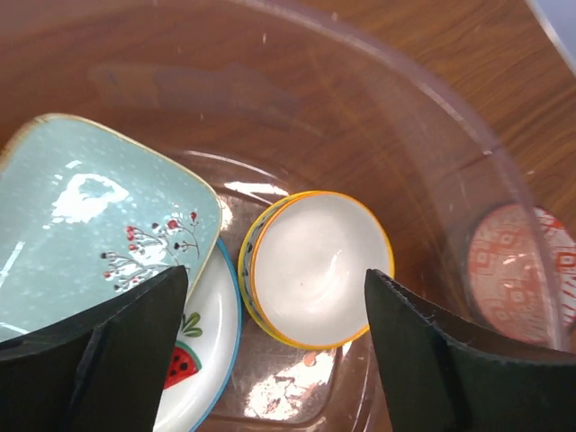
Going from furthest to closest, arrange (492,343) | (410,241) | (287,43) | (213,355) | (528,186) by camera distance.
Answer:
(528,186) → (410,241) → (213,355) → (287,43) → (492,343)

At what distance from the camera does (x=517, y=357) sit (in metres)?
0.06

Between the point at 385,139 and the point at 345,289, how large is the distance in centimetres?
17.8

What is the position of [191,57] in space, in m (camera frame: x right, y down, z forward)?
(-0.089, -0.140, 0.302)

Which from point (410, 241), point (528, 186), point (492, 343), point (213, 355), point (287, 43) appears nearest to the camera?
point (492, 343)

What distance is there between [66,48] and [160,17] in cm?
7.9

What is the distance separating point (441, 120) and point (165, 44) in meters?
0.23

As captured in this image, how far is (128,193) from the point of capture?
23.1 centimetres

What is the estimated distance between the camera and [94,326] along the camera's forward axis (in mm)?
84

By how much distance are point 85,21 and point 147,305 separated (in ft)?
0.93

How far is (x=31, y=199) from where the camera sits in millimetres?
214

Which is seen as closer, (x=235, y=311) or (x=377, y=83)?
(x=377, y=83)

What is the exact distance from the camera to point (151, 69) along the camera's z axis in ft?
0.76

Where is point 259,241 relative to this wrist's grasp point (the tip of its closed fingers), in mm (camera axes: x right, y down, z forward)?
(-14, -10, 82)

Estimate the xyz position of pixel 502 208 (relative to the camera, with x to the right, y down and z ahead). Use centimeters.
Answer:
(12.3, -0.6, 20.4)

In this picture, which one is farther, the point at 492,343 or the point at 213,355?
the point at 213,355

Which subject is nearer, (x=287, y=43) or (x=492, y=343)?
(x=492, y=343)

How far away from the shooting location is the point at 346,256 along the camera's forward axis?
0.883 ft

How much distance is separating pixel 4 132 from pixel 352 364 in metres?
0.34

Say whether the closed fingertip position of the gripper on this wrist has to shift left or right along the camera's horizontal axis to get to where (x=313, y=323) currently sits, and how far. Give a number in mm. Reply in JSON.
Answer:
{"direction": "right", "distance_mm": 22}

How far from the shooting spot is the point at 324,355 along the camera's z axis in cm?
31.6

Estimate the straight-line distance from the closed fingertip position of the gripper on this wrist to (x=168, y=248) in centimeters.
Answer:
11.7

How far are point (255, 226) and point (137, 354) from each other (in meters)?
0.16

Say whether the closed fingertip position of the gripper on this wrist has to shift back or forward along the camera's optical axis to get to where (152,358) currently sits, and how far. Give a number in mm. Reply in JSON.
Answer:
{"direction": "back", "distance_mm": 38}

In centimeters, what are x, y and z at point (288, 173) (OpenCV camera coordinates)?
(-0.5, -4.4, 33.7)

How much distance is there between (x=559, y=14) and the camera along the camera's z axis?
47.3cm

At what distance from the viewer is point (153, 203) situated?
0.769 feet
